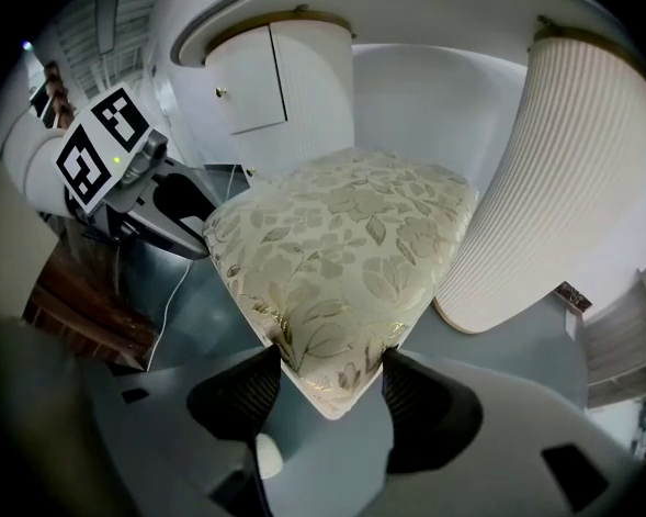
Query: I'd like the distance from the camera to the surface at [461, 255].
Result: Around 0.365m
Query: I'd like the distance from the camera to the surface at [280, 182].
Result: Around 0.160m
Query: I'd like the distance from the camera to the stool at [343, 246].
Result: Around 0.107m
